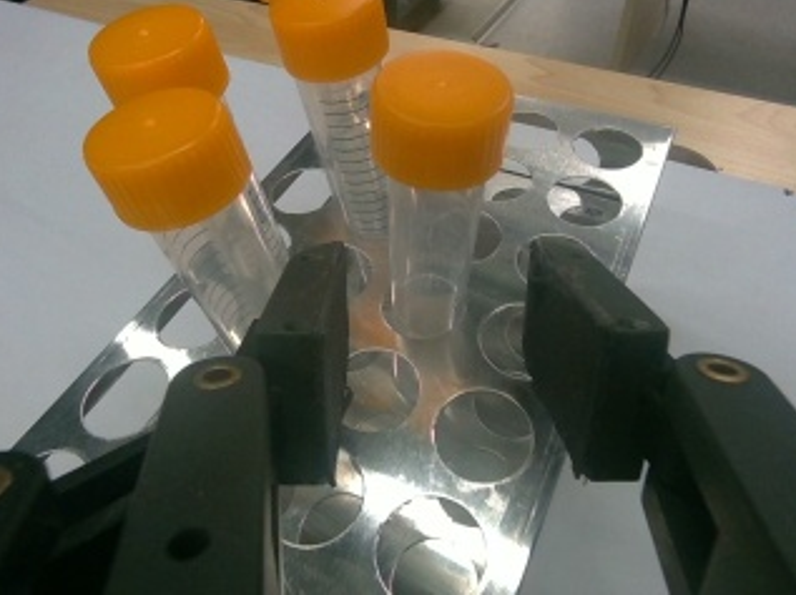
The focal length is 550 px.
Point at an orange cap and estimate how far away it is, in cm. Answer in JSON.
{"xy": [166, 161], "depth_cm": 7.1}
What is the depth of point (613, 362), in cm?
7.2
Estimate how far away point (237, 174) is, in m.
0.079
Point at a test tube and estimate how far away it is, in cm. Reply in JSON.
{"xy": [455, 129], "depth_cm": 6.3}
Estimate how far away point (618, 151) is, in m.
0.153
